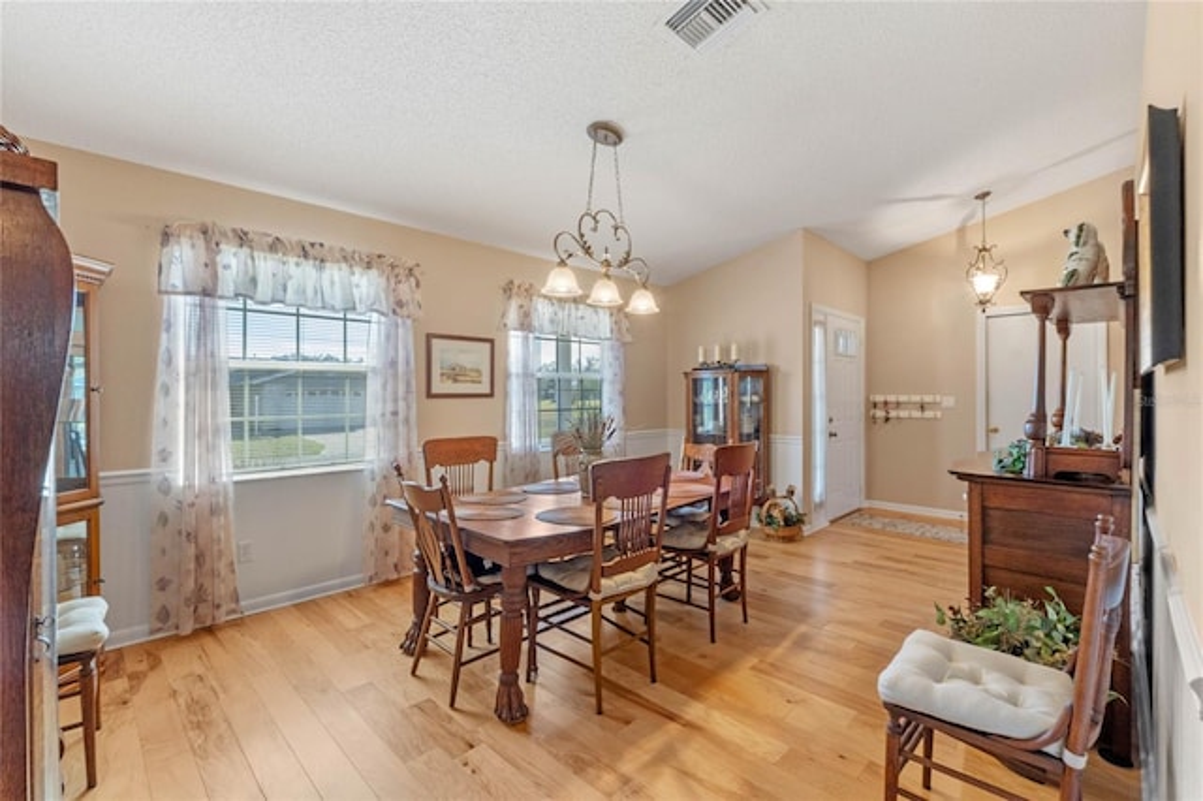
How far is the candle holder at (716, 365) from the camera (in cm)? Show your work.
Opposite edges: (696, 367), (737, 367)
Actual size ~ 40.0 cm
Size in pixels = 737 - 696 = 41 px
Focal length ~ 550 px
Depth = focal length * actual size / size in pixels = 550 * 40.0 / 41 = 536.6 cm
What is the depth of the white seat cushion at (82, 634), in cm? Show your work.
Opposite edges: (56, 634), (109, 634)
Actual size ~ 17.8 cm
Size in pixels = 109 - 56 = 53 px
Depth = focal length * actual size / size in pixels = 550 * 17.8 / 53 = 184.7 cm
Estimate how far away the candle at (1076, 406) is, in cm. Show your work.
Opposite edges: (1075, 370), (1071, 443)
Actual size ~ 29.6 cm
Size in pixels = sqrt((1075 - 1071)**2 + (443 - 370)**2) = 73 px
Depth = focal length * actual size / size in pixels = 550 * 29.6 / 73 = 223.0 cm
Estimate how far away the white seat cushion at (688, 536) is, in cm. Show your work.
Opposite edges: (663, 535), (708, 536)
Actual size ~ 25.3 cm
Size in pixels = sqrt((708 - 663)**2 + (536 - 535)**2) = 45 px
Depth = focal length * actual size / size in pixels = 550 * 25.3 / 45 = 309.2 cm
